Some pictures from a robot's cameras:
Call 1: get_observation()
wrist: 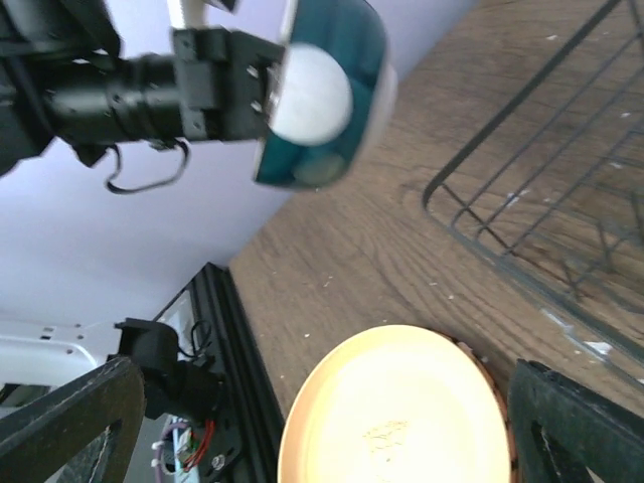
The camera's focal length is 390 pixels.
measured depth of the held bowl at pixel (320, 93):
17.5cm.
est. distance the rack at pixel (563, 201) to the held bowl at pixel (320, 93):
28.2cm.
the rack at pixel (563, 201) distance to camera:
35.0cm.
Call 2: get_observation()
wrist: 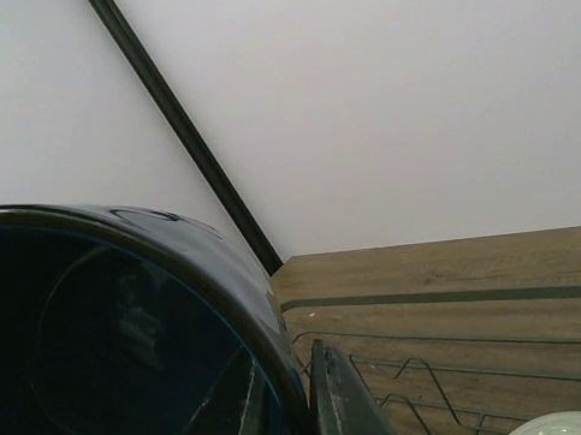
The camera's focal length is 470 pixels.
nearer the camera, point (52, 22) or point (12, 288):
Point (12, 288).
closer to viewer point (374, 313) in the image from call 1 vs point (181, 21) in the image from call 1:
Point (181, 21) in the image from call 1.
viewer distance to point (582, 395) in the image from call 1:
7.2cm.
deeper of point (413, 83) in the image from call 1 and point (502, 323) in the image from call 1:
Point (413, 83) in the image from call 1.
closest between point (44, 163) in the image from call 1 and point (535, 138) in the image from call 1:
Point (535, 138) in the image from call 1.
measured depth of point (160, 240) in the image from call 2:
7.4cm.
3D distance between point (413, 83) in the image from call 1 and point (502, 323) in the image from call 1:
44.6cm.
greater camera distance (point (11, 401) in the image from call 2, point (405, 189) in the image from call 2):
Point (405, 189) in the image from call 2.
